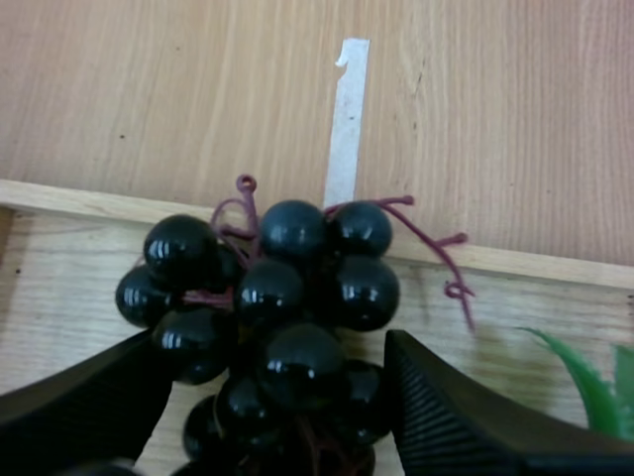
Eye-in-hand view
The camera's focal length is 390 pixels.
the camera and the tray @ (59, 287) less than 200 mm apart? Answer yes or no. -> yes
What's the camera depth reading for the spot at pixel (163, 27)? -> around 171 mm
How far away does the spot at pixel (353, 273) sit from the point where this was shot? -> around 99 mm
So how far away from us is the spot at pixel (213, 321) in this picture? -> around 99 mm
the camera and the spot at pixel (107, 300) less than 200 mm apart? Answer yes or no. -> yes
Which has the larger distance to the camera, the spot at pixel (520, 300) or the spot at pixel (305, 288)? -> the spot at pixel (520, 300)
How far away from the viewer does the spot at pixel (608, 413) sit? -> around 98 mm
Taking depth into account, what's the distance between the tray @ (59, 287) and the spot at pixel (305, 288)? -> around 102 mm
